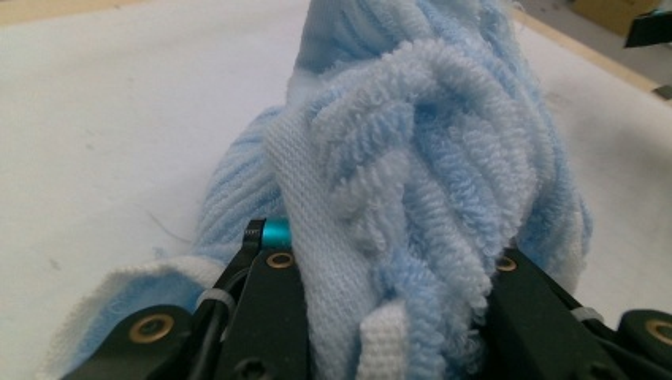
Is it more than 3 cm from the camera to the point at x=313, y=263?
yes
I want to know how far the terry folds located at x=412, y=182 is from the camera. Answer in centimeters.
7.5 cm
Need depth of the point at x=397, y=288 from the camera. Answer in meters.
0.069 m
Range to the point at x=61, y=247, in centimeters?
15.4 cm
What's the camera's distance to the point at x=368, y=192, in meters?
0.073 m
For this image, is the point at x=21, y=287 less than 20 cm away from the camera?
yes
